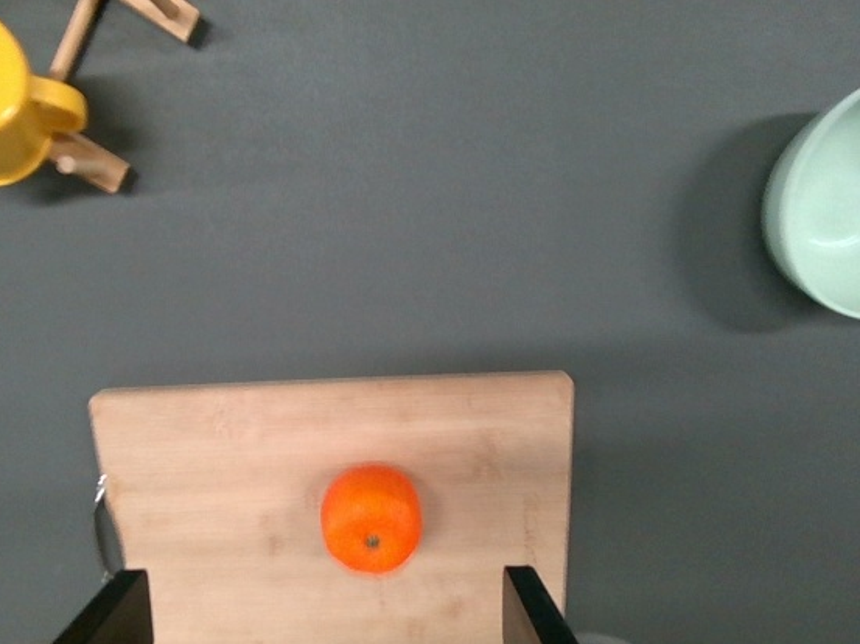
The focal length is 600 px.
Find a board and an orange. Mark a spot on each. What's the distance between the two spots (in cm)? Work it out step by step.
Board: at (218, 472), depth ~ 42.7 cm
Orange: at (370, 507), depth ~ 37.3 cm
Gap in the image plane ~ 10.8 cm
Depth gap = 42.7 - 37.3 = 5.4 cm
Total distance = sqrt(gap in the image plane**2 + depth gap**2) = sqrt(10.8**2 + 5.4**2) = 12.1 cm
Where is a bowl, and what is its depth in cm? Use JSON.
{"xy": [814, 189], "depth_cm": 36.8}
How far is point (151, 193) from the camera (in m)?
0.39
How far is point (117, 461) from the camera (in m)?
0.43
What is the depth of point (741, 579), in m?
0.45
